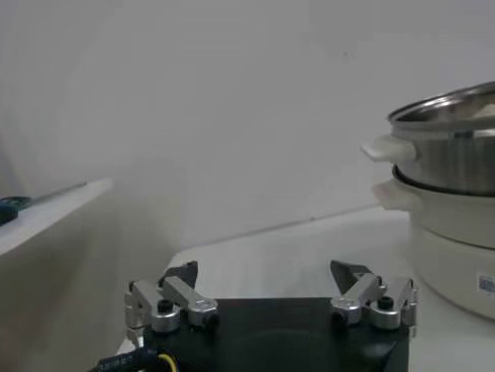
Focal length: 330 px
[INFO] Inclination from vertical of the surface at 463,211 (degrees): 8
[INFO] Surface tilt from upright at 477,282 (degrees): 4
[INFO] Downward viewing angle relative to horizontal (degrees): 13
